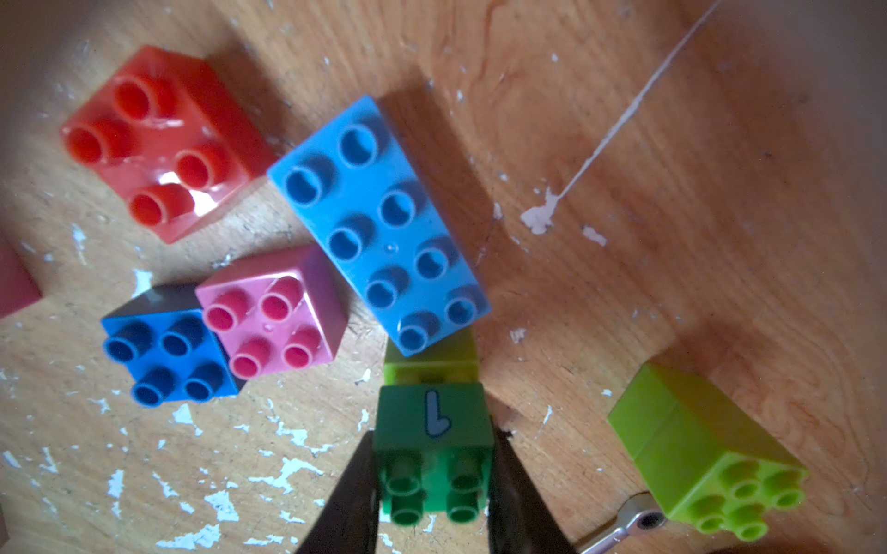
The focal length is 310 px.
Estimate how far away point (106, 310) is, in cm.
11.2
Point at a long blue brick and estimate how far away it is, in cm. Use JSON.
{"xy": [346, 179], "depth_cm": 7.8}
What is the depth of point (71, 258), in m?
0.10
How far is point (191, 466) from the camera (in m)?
0.14
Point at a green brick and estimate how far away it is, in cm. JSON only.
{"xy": [719, 472], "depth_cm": 9.5}
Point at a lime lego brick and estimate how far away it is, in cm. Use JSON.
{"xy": [448, 362], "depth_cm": 9.9}
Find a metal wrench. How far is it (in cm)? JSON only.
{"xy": [639, 518], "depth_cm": 15.4}
